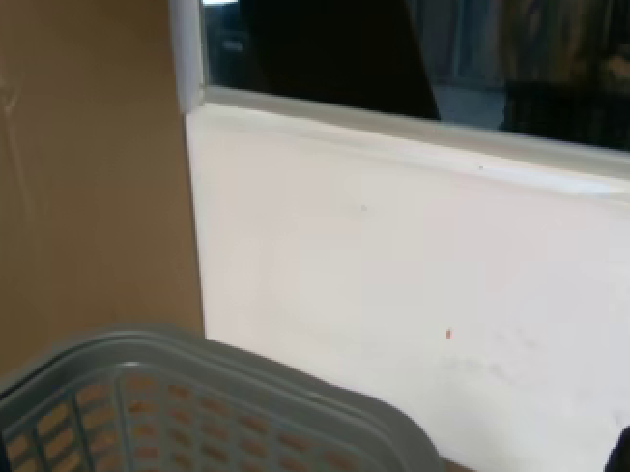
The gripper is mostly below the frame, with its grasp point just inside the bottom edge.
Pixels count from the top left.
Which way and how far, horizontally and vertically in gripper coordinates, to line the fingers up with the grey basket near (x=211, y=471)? To center the grey basket near (x=211, y=471) on the tool axis, the gripper moves 7.5 centimetres to the left and 32.0 centimetres down.
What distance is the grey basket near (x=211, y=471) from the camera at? That's 50.9 centimetres.
